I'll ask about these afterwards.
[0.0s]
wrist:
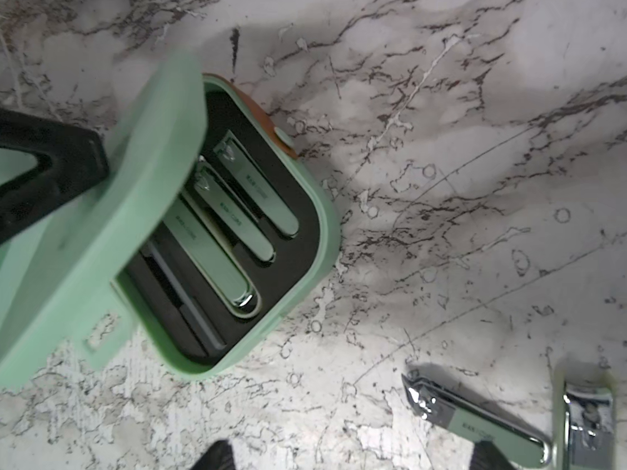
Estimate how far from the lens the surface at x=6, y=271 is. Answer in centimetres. 15.7 centimeters
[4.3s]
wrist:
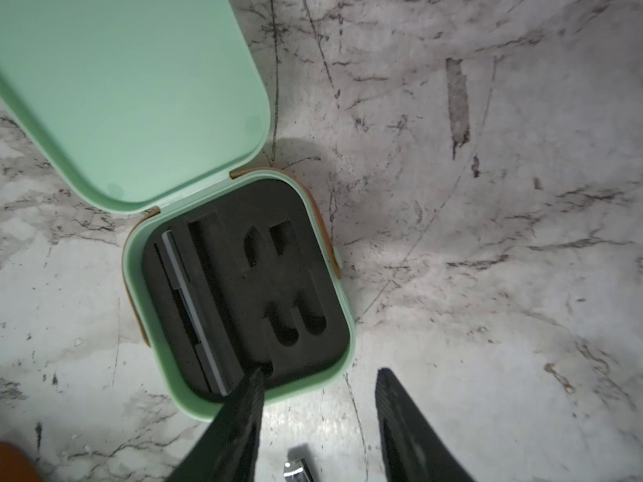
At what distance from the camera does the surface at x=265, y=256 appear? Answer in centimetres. 14.9 centimeters
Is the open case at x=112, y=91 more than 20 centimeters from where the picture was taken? no
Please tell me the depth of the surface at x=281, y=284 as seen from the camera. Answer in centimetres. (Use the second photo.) 14.9 centimeters
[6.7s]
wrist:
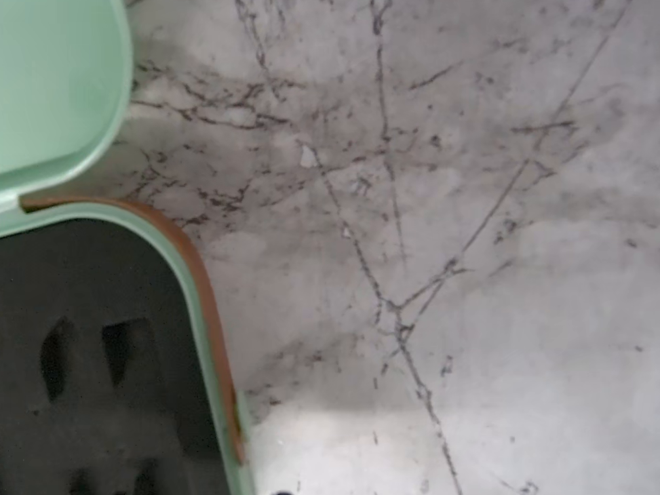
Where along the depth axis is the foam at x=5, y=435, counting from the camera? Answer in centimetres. 8.6 centimeters
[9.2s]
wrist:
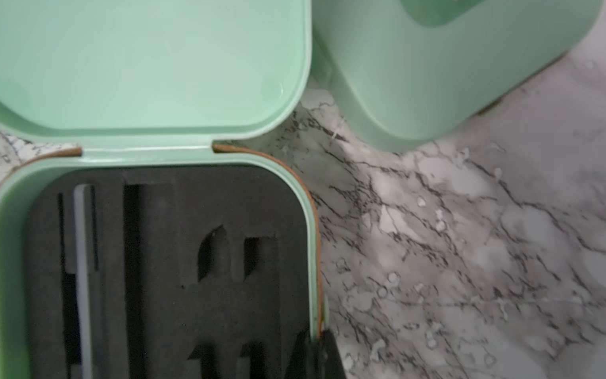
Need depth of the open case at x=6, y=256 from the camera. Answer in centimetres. 8.9 centimeters
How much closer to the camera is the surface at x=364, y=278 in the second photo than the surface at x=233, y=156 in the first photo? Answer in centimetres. 2.6 centimeters
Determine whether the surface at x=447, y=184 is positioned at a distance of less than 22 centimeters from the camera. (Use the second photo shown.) yes
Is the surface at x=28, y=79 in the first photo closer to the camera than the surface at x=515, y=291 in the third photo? no
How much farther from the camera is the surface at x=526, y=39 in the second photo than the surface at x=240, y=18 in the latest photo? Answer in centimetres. 5.6 centimeters
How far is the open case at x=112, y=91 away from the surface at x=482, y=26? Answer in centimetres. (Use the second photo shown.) 17.6 centimeters
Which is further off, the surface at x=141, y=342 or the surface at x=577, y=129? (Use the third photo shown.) the surface at x=577, y=129
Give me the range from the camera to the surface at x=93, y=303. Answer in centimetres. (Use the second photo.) 17.1 centimeters
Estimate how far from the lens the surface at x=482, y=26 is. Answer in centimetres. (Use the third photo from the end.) 13.6 centimeters
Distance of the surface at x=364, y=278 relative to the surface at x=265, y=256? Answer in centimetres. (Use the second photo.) 5.7 centimeters
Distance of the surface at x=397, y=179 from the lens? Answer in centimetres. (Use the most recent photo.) 12.6 centimeters
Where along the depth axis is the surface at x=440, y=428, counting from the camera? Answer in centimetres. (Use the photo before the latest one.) 12.7 centimeters
